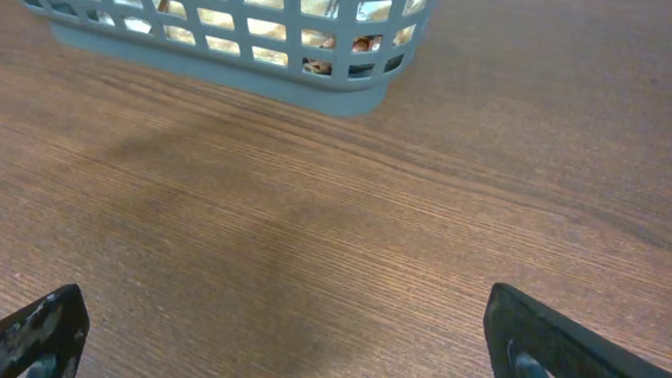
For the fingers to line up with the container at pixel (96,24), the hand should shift 16.1cm to the left.
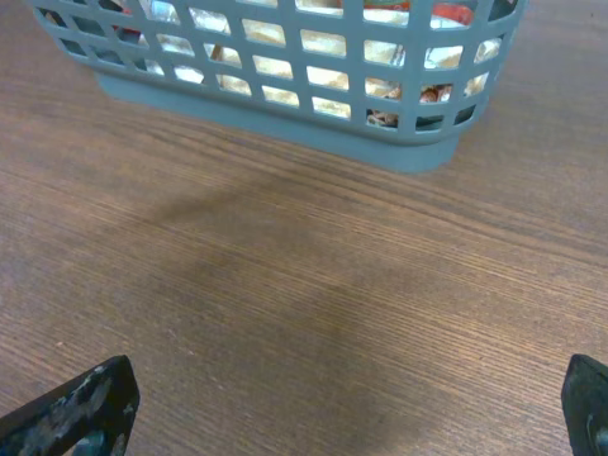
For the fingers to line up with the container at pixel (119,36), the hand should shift 16.6cm to the left.
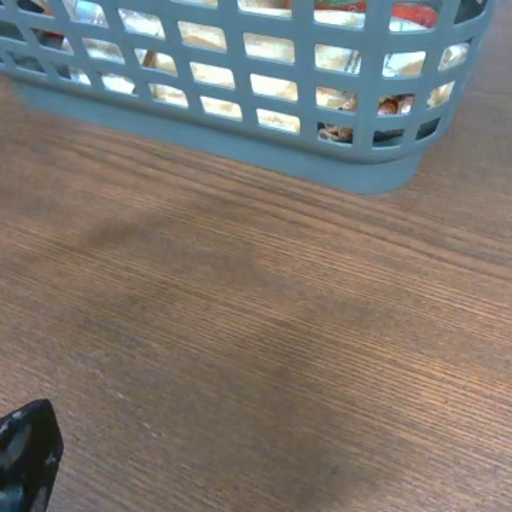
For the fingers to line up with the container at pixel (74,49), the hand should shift 14.0cm to the left.
